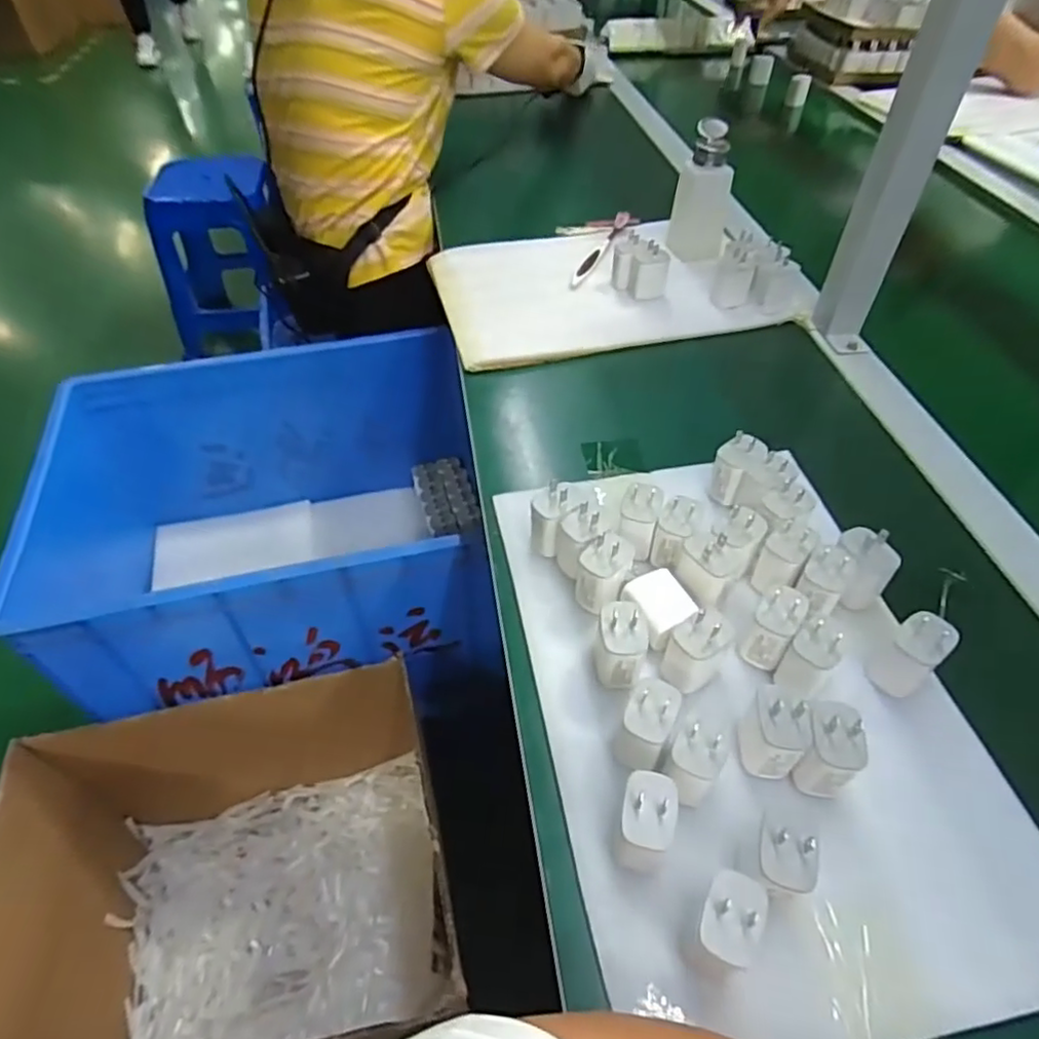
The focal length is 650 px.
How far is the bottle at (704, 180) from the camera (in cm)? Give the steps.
Endpoints: (718, 118), (689, 262)
Actual size ≈ 18.2 cm
Size in the image = √((718 - 689)² + (262 - 118)²) = 147 px
Depth = focal length · actual size / size in the image = 650 · 18.2 / 147 = 80.5 cm
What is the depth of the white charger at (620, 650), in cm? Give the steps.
Endpoints: (627, 601), (614, 689)
Actual size ≈ 6.0 cm
Size in the image = √((627 - 614)² + (689 - 601)²) = 89 px
Depth = focal length · actual size / size in the image = 650 · 6.0 / 89 = 43.8 cm
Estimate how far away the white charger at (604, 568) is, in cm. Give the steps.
Endpoints: (619, 535), (583, 609)
Actual size ≈ 6.0 cm
Size in the image = √((619 - 583)² + (609 - 535)²) = 82 px
Depth = focal length · actual size / size in the image = 650 · 6.0 / 82 = 47.6 cm
